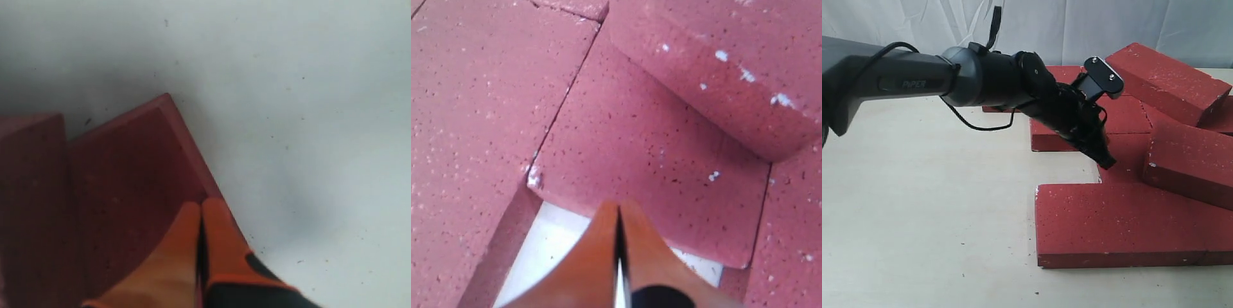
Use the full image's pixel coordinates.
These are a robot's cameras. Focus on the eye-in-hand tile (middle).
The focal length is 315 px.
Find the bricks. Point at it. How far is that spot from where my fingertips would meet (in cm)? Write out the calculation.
Where the fingertips would meet: at (619, 223), depth ≈ 12.0 cm
Bricks: at (642, 140), depth ≈ 17.5 cm
Forward = object depth − fingertip depth = 17.5 − 12.0 = 5.5 cm
Right of the fingertips ≈ 1.3 cm
Down from the fingertips ≈ -3.1 cm
Distance = √(forward² + right² + down²) = √(5.5² + 1.3² + (-3.1)²) = 6.4 cm
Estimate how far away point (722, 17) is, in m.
0.145
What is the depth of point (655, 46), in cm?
16.4
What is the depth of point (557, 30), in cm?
20.3
